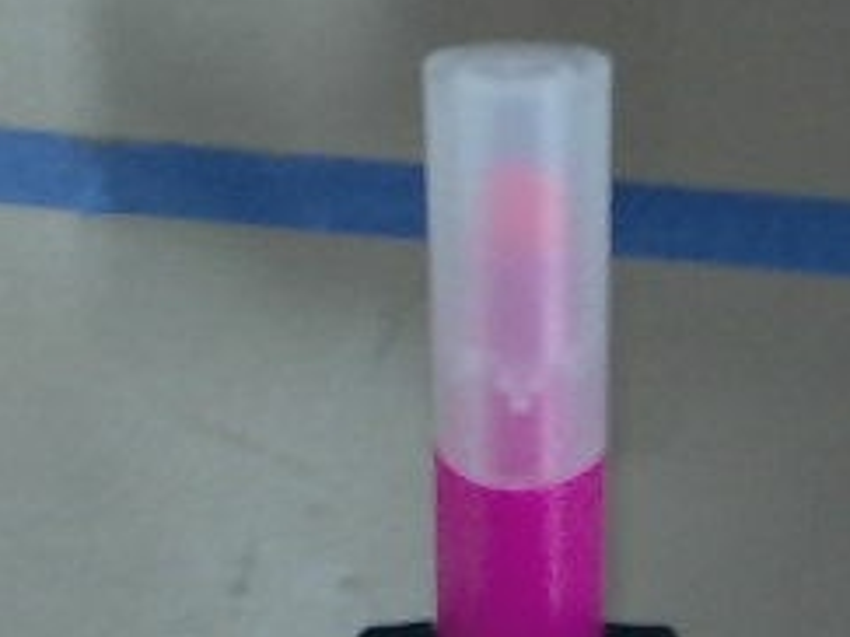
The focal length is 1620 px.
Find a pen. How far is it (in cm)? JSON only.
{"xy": [515, 113], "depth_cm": 13.3}
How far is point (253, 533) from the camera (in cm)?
22.0
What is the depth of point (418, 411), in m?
0.214
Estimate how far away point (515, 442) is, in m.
0.140
